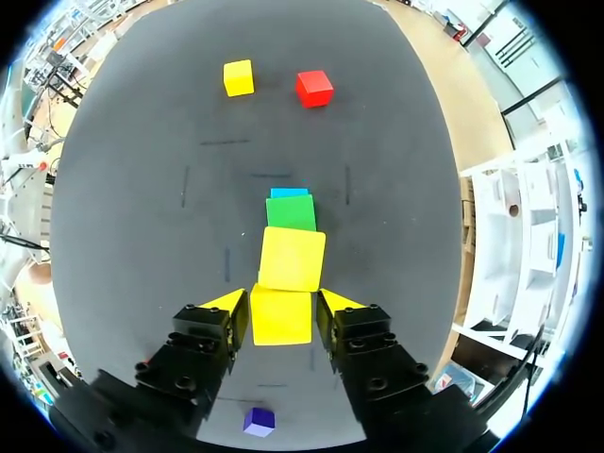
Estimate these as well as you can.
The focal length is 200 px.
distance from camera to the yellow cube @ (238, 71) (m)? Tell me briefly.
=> It's 0.164 metres away.
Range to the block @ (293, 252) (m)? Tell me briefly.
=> It's 0.095 metres away.
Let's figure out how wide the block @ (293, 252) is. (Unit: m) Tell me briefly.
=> Somewhere near 0.029 metres.
